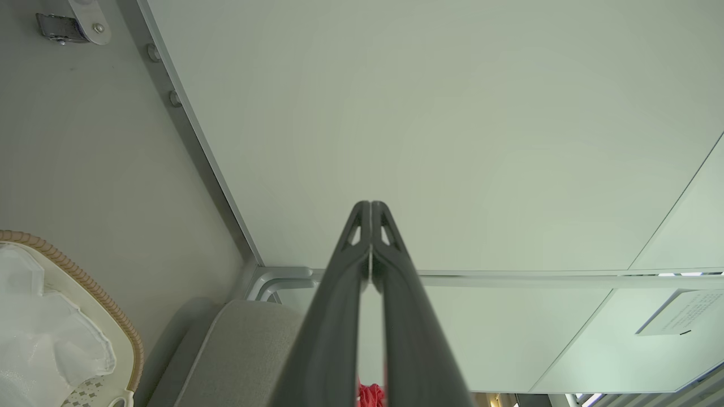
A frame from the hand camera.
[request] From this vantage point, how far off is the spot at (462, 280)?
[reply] about 33.4 inches
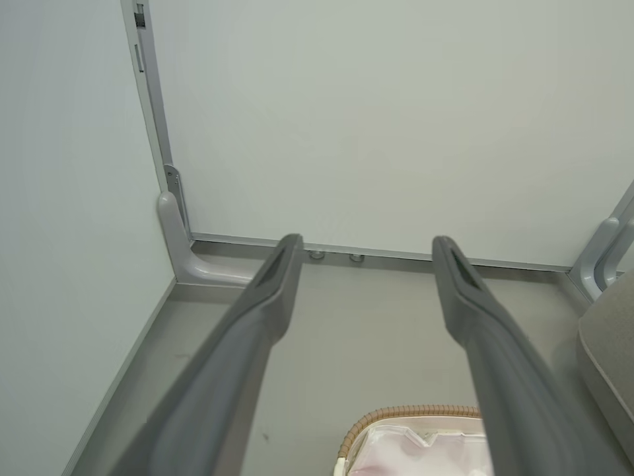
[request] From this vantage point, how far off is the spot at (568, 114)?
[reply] about 20.9 inches
